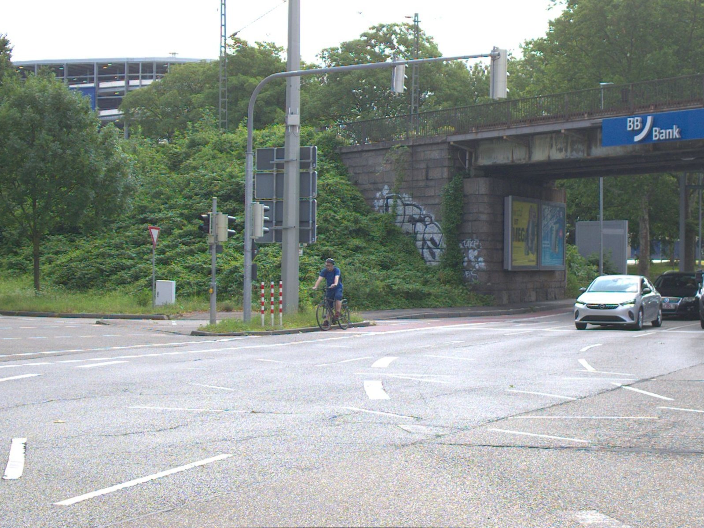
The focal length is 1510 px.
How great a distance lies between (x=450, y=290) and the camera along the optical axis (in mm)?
56767

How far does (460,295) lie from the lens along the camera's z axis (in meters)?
57.0

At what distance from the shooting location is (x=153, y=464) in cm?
1392

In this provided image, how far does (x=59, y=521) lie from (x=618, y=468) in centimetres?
507

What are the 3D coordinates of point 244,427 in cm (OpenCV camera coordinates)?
(-125, 190, 1760)

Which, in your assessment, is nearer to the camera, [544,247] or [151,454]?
[151,454]

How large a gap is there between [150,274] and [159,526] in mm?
50275

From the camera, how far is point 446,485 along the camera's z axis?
39.1 ft

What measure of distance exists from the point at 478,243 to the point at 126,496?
4619cm

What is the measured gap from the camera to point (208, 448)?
15495 mm

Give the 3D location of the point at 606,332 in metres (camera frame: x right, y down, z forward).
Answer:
(6.70, 1.80, 39.77)

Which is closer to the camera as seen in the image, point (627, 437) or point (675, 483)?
point (675, 483)

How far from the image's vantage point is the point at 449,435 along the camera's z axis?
16.5 meters

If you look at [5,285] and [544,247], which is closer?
[544,247]

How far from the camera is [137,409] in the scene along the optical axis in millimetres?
20664

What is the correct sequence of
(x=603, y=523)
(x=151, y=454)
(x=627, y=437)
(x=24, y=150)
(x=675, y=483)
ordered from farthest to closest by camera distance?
(x=24, y=150)
(x=627, y=437)
(x=151, y=454)
(x=675, y=483)
(x=603, y=523)

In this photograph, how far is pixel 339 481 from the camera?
12371mm

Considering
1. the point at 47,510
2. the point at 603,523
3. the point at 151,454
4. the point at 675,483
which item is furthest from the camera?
the point at 151,454

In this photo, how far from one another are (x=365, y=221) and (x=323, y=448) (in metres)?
46.3

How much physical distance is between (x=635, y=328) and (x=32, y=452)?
26.6 meters

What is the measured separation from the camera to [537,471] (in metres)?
12.8

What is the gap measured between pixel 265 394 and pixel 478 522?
44.5ft

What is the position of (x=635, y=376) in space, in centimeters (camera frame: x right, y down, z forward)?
(515, 204, 2745)
